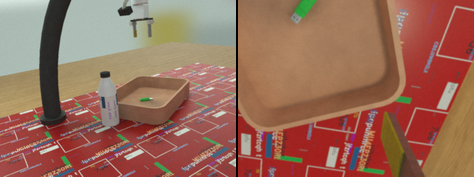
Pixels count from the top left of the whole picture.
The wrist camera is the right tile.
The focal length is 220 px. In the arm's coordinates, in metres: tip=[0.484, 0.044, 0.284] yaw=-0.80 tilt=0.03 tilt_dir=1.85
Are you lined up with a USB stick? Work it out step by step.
USB stick: at (302, 10)
Going straight down, the gripper lands at: (327, 31)
Gap right in the picture ≈ -0.035 m
Gap up in the picture ≈ 0.030 m
Picture right, in the arm's axes = (cos(yaw), sin(yaw)) = (cos(-0.80), sin(-0.80)) = (0.697, -0.717)
Picture up, in the arm's axes = (-sin(yaw), cos(yaw)) = (0.717, 0.697)
Move = gap right × picture right + gap up × picture up = -0.035 × (0.697, -0.717) + 0.030 × (0.717, 0.697) = (-0.003, 0.046) m
Goal = tip + move = (0.484, 0.044) + (-0.003, 0.046) = (0.481, 0.090) m
Distance to move = √((-0.003)² + 0.046²) = 0.046 m
Lined up (within 0.02 m)? 0.046 ≥ 0.02, so no
